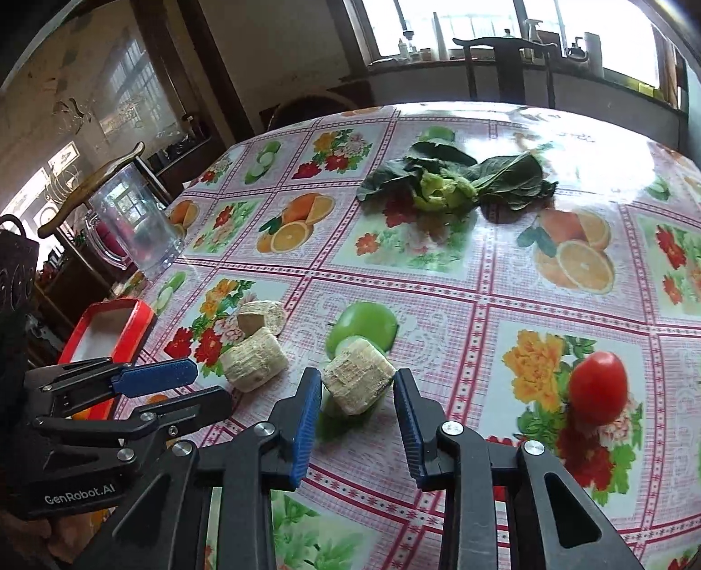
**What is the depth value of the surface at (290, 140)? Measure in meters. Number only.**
0.375

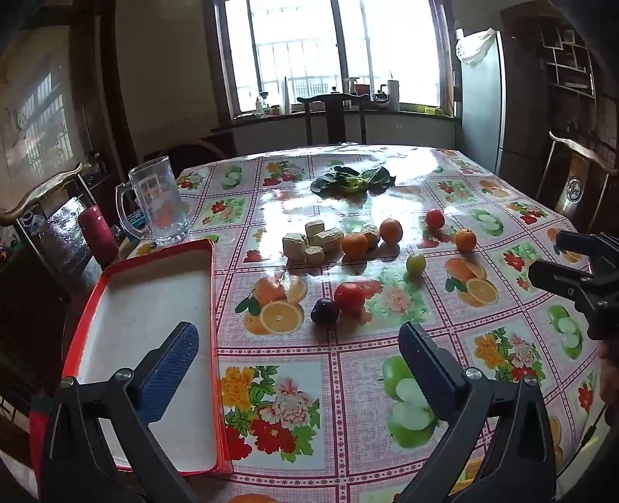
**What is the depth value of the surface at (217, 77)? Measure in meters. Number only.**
1.273

